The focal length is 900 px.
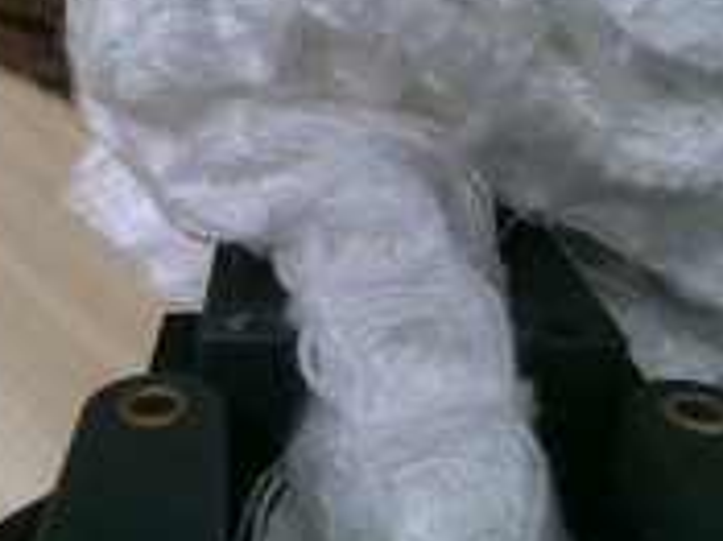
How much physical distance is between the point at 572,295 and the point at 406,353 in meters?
0.019

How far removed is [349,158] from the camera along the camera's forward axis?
8.2cm

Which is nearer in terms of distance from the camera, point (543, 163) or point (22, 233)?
point (543, 163)

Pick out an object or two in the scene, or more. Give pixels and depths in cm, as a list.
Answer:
- cloth (402, 324): 7.5 cm

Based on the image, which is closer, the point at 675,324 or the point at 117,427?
the point at 117,427

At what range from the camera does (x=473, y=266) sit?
0.260 feet

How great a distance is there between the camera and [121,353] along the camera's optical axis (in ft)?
0.426

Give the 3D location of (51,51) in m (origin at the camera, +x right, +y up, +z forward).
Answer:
(-0.049, 0.034, 0.135)

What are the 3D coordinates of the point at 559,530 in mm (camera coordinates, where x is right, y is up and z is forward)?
(15, -20, 73)

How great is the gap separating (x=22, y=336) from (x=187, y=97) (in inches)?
2.49

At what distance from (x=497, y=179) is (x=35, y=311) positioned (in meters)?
0.077

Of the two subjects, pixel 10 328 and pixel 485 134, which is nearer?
pixel 485 134

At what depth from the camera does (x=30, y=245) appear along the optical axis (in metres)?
0.136

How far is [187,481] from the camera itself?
6.2cm

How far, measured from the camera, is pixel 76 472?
0.062m

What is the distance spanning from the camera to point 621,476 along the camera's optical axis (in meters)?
0.070

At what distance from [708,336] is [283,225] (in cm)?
4.4

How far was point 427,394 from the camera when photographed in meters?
0.073
